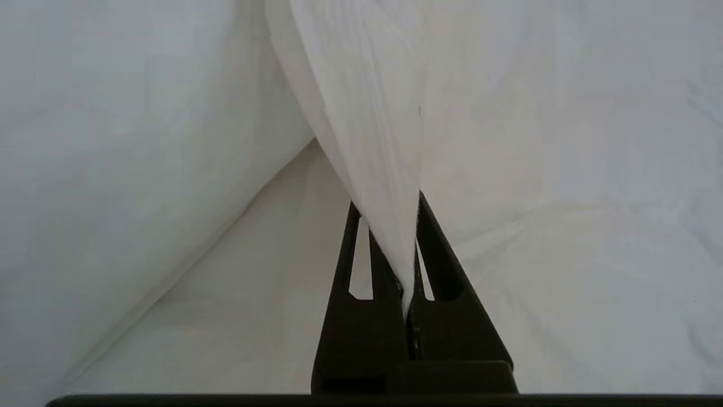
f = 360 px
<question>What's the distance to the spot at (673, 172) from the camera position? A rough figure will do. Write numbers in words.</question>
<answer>Thirty-three centimetres.</answer>
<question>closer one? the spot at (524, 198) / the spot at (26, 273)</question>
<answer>The spot at (26, 273).</answer>
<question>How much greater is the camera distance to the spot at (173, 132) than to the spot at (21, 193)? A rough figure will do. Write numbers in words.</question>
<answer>Four centimetres.</answer>
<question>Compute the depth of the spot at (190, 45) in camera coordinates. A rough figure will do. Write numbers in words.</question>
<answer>Eighteen centimetres.</answer>
